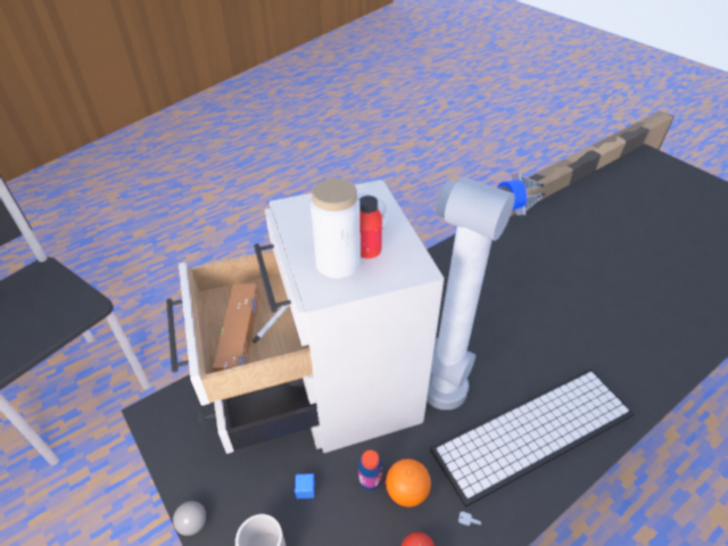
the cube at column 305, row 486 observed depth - 0.992 metres
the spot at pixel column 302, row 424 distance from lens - 0.996 metres
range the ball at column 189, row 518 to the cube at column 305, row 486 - 0.211 metres
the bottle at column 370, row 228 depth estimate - 0.810 metres
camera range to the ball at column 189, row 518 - 0.930 metres
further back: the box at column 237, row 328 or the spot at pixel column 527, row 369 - The spot at pixel column 527, row 369
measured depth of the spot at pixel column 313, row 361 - 0.855 metres
